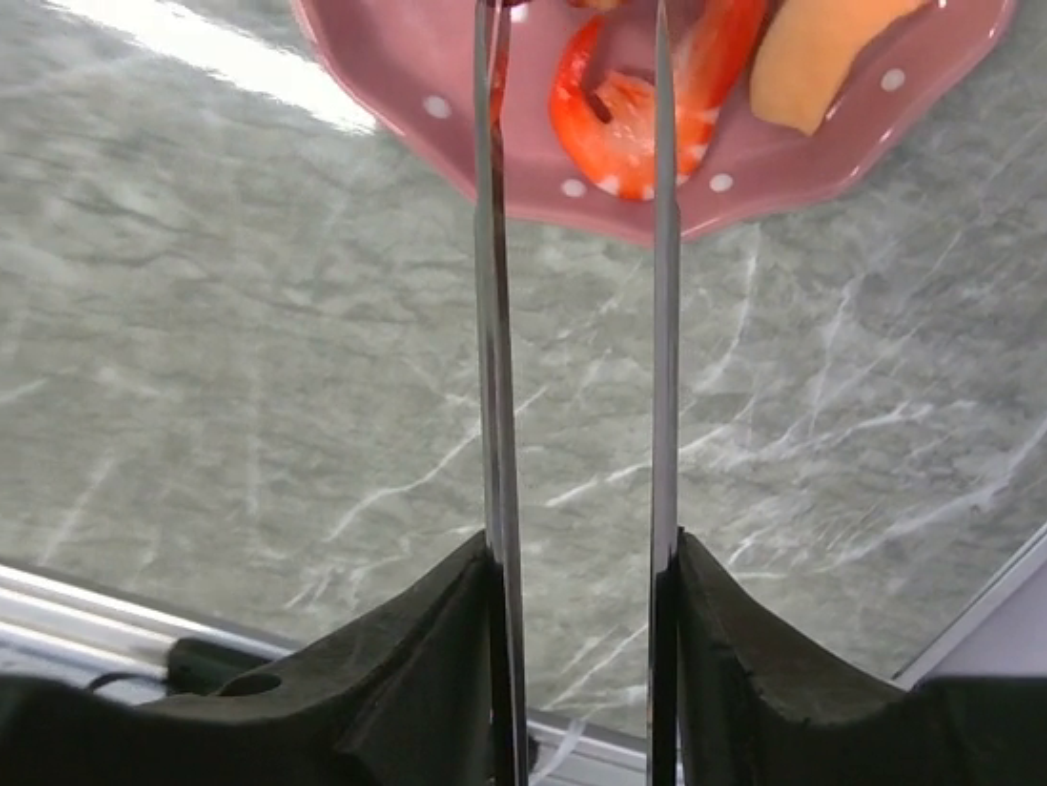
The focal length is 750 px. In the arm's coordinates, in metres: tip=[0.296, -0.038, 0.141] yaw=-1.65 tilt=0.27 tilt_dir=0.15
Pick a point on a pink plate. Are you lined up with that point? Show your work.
Pink plate: pixel (561, 182)
Going straight down, the gripper lands at: (623, 288)
Offset right in the picture ≈ -0.017 m
Offset up in the picture ≈ 0.040 m
Picture right, in the arm's axes = (cos(yaw), sin(yaw)) = (cos(-1.65), sin(-1.65)) = (-0.079, -0.997)
Picture up, in the arm's axes = (-sin(yaw), cos(yaw)) = (0.997, -0.079)
Move = offset right × picture right + offset up × picture up = -0.017 × (-0.079, -0.997) + 0.040 × (0.997, -0.079) = (0.041, 0.014) m
Target = tip + move = (0.296, -0.038) + (0.041, 0.014) = (0.337, -0.024) m
Distance to move = √(0.041² + 0.014²) = 0.043 m
Lined up (within 0.02 m)? 0.043 ≥ 0.02, so no
